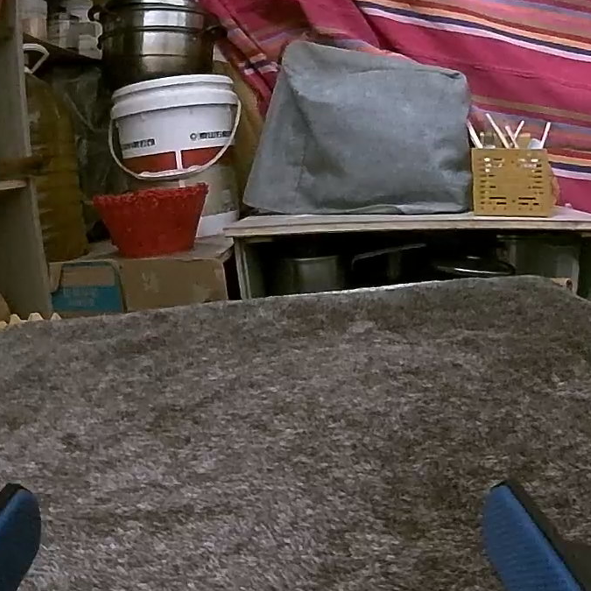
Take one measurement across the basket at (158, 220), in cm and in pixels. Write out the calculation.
True size ≈ 18.0 cm
Edge pixels: (106, 228), (200, 216)
Size in pixels = √((200 - 106)² + (228 - 216)²) = 95 px
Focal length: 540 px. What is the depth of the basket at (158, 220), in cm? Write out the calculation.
Distance = focal length · true size / size in pixels = 540 · 18.0 / 95 = 102.3 cm
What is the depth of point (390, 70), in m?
0.962
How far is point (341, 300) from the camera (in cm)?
61.3
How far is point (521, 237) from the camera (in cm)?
103.3
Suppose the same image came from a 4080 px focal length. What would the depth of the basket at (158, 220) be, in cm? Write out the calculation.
Distance = focal length · true size / size in pixels = 4080 · 18.0 / 95 = 773.1 cm
